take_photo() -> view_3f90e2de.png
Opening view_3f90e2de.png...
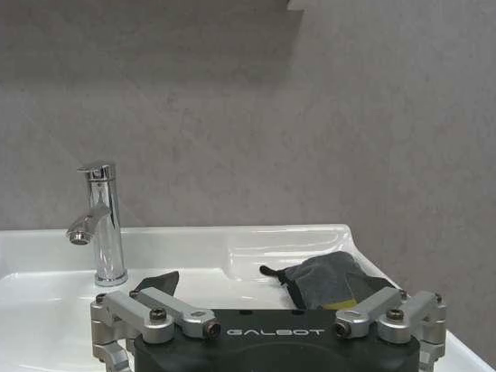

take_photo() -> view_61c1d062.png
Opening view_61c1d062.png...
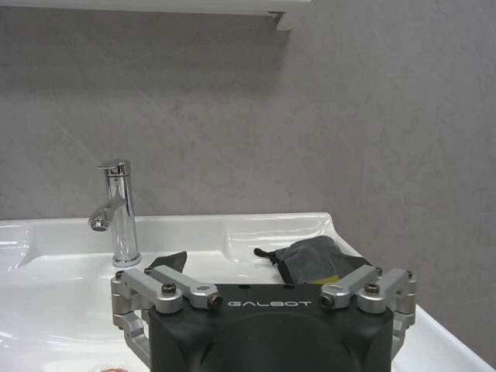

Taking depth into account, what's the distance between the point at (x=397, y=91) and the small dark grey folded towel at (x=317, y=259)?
405 millimeters
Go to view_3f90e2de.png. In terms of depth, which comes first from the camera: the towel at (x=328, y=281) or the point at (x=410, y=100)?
the towel at (x=328, y=281)
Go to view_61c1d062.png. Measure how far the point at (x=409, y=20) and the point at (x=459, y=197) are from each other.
396 millimeters
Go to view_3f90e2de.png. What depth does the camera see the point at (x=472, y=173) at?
655 millimeters
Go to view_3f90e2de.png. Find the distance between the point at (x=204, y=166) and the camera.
606 millimeters
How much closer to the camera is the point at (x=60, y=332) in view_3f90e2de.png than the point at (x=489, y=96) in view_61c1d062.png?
148 millimeters
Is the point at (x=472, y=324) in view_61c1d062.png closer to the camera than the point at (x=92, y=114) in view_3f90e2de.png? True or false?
false
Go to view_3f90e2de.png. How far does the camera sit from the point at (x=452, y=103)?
631 millimeters
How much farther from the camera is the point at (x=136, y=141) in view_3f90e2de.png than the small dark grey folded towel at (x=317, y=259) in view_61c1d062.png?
134 millimeters
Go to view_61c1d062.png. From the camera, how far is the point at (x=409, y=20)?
596 millimeters
